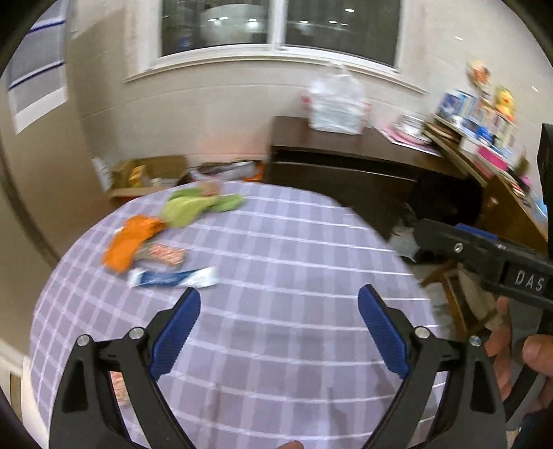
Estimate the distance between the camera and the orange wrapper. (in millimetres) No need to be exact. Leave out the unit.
220
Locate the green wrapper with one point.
(193, 207)
